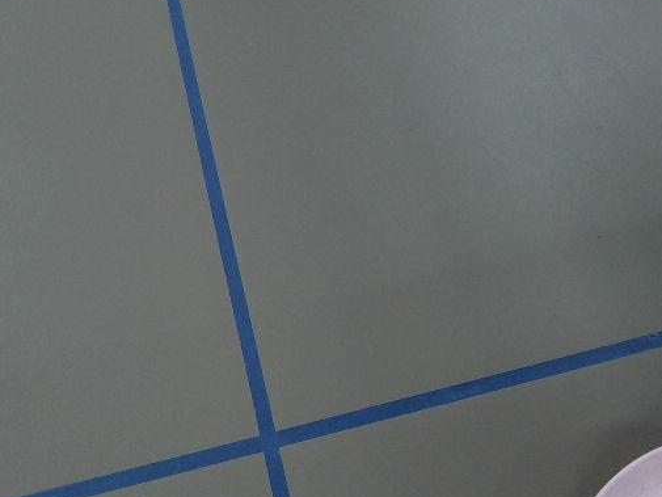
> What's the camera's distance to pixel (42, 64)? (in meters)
Roughly 0.472 meters from the viewpoint.
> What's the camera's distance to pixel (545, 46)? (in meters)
Roughly 0.497 meters from the viewpoint.
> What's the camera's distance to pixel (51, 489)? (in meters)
Roughly 0.363 meters from the viewpoint.
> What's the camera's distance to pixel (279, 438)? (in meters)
Roughly 0.380 meters from the viewpoint.
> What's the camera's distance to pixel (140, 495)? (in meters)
Roughly 0.365 meters from the viewpoint.
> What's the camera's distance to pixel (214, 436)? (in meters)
Roughly 0.379 meters from the viewpoint.
